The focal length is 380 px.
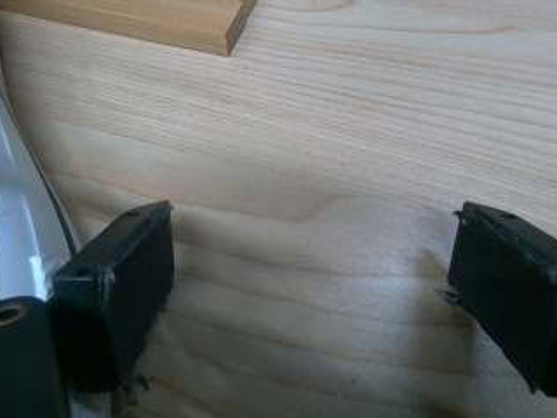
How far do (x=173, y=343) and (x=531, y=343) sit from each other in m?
0.08

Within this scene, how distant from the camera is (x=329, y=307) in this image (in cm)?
10.0

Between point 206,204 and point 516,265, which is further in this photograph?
point 206,204

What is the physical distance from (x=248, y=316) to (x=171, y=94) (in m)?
0.09

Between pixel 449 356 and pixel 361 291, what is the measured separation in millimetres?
26

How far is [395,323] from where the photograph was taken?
0.322 feet

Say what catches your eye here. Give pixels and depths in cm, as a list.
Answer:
- black-and-white sneaker (0, 190): 9.1 cm

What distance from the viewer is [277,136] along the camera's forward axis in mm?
128

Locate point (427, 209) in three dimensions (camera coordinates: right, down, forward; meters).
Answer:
(0.045, 0.000, 0.114)

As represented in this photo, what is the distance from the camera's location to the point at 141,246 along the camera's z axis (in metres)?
0.07

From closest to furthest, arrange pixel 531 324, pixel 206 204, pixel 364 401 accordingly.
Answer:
pixel 531 324, pixel 364 401, pixel 206 204

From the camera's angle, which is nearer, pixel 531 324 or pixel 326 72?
pixel 531 324

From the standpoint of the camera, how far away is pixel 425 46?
0.15 meters

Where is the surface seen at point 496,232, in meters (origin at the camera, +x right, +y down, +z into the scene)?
(0.043, 0.005, 0.075)

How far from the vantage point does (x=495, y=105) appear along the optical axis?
0.443 ft

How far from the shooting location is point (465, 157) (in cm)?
12.4

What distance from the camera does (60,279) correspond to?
60mm

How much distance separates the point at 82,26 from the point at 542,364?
0.611ft
